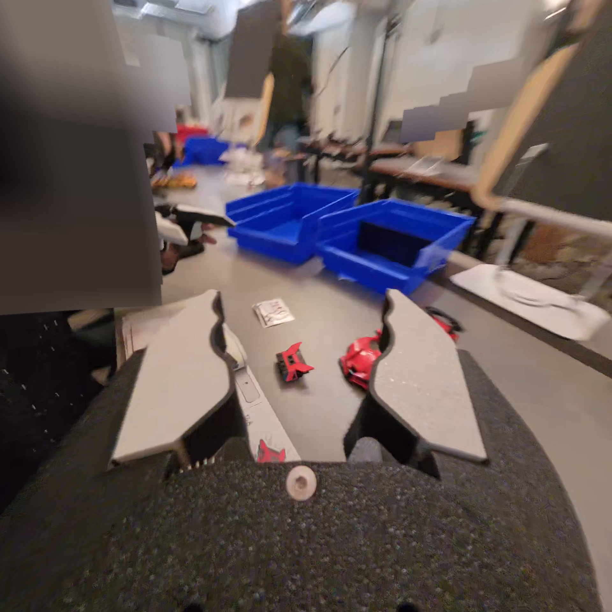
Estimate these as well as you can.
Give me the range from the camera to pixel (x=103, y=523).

4.7 centimetres, roughly.

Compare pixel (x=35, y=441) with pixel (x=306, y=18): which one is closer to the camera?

Pixel (x=35, y=441), by the look of it.

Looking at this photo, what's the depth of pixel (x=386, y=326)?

Estimated at 10.0 centimetres.

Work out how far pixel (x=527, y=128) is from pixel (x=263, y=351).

My estimate is 57.4 centimetres.

